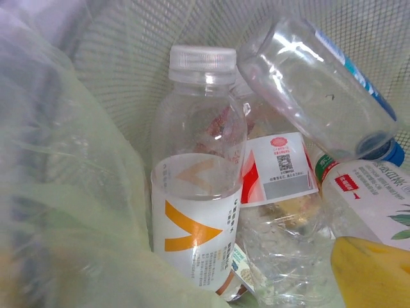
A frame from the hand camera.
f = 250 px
Query: lateral offset of the upright orange-labelled bottle seen at 198,198 from the gripper fingers in millimeters? Roughly is fine. Digits only. Positive means right.
Result: -6
Query: Estimate the camera's range to the upright orange-labelled bottle seen at 198,198. Give it in millimeters. Roughly is fine. Digits only.
Result: 160
